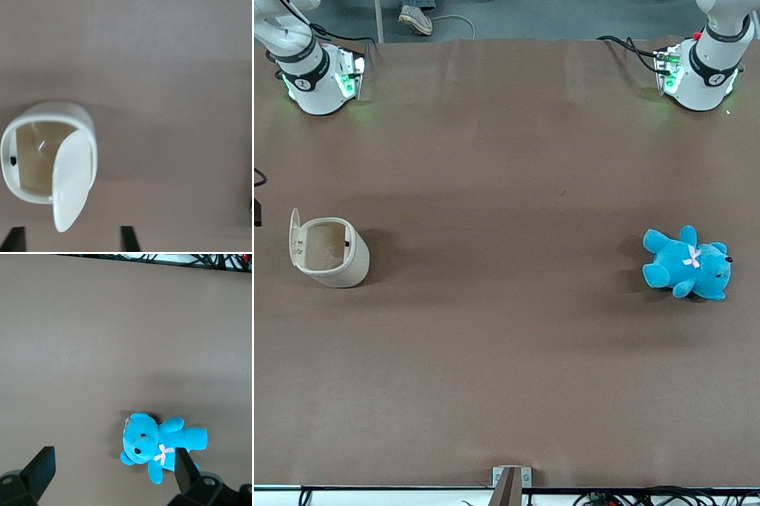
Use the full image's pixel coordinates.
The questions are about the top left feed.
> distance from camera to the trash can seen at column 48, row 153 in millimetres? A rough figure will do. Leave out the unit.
492
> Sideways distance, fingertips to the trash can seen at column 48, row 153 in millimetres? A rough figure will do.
left 70
